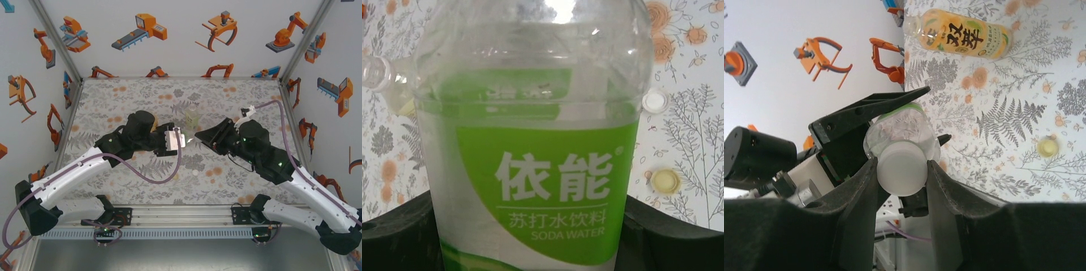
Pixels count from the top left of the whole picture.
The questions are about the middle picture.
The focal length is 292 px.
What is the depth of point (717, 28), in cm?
31.4
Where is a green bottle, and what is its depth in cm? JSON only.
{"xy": [536, 180], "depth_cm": 6.3}
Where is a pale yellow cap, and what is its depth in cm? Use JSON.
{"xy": [664, 180], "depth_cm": 32.5}
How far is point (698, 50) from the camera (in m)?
0.32
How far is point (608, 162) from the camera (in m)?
0.06
